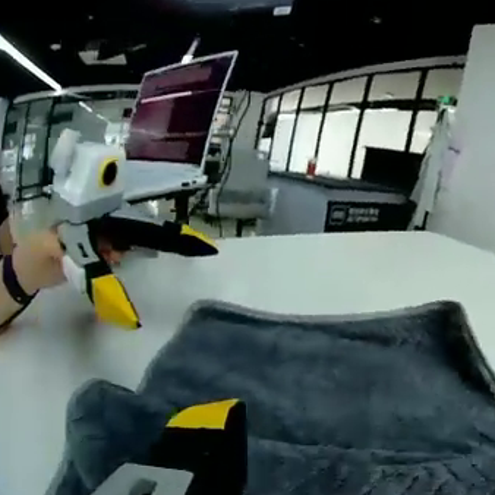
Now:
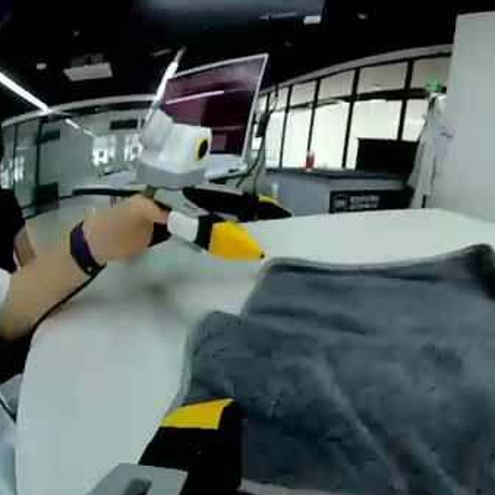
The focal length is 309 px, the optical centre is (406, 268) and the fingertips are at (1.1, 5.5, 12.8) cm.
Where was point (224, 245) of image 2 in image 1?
[105, 304]
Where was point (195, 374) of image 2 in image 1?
[71, 455]
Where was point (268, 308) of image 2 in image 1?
[173, 370]
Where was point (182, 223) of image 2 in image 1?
[72, 270]
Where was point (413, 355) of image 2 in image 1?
[305, 481]
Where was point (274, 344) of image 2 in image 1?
[141, 438]
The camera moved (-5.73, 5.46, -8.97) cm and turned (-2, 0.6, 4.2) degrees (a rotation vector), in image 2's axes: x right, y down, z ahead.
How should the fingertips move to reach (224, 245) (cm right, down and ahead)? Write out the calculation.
Match in image 1: (105, 304)
Lens distortion: too large to triangulate
Estimated depth ≈ 22.2 cm
Right of the camera ≈ -15.0 cm
Down from the camera ≈ -1.9 cm
Offset = (right, down, depth) - fingertips = (-15.0, -1.9, 22.2) - (1.1, 5.5, 12.8) = (-16.1, -7.4, 9.4) cm
If I closed now, would that point be between the fingertips? no
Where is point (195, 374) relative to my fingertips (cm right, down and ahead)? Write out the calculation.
Match in image 1: (71, 455)
Lens distortion: too large to triangulate
Estimated depth ≈ 15.9 cm
Right of the camera ≈ -13.9 cm
Down from the camera ≈ 6.9 cm
Offset = (right, down, depth) - fingertips = (-13.9, 6.9, 15.9) - (1.1, 5.5, 12.8) = (-15.0, 1.4, 3.1) cm
If I closed now, would that point be between the fingertips? no
